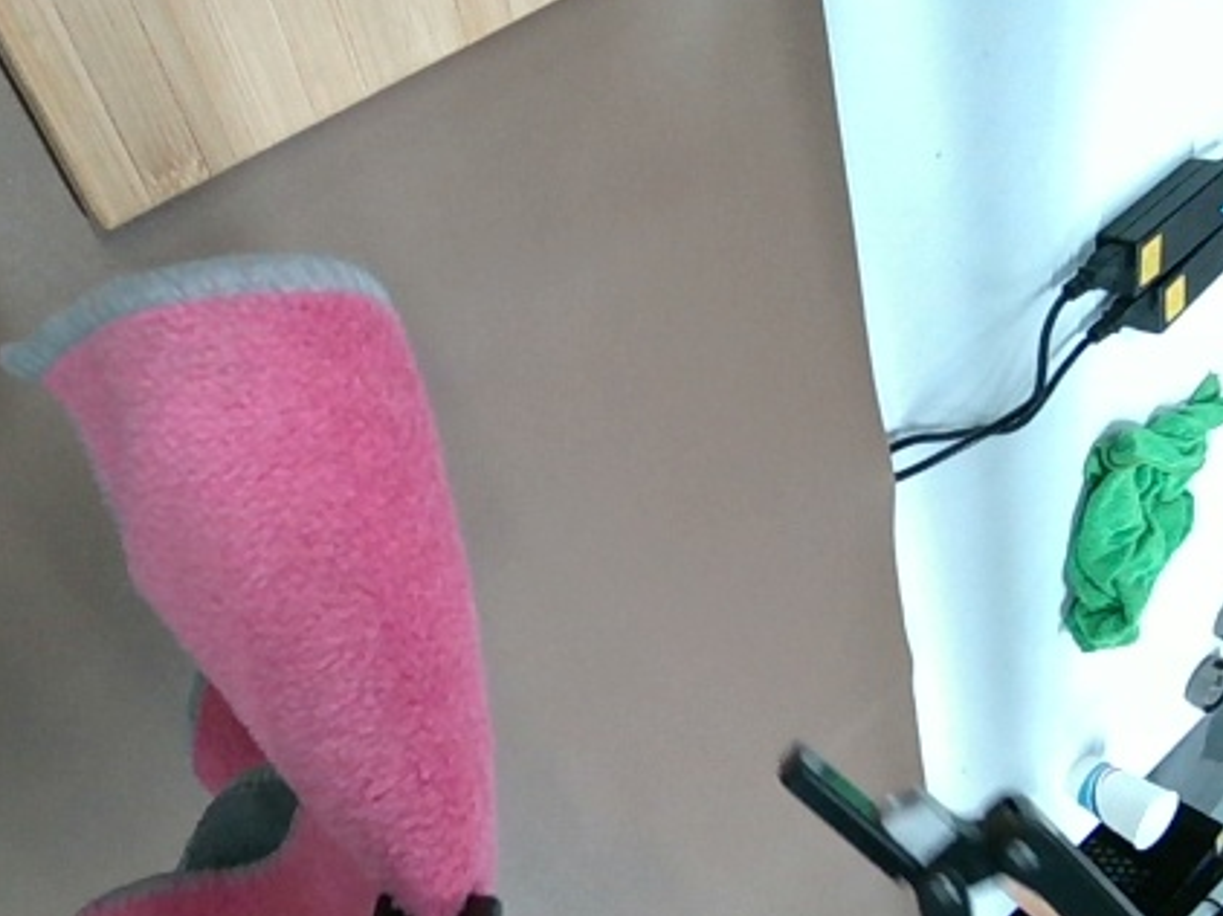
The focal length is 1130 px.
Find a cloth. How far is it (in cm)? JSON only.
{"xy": [1140, 505], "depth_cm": 92.9}
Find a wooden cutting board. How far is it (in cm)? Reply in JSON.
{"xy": [181, 15], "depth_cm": 36.4}
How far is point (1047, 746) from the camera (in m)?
1.070
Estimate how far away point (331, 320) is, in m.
0.152
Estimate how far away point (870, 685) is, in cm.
82.4
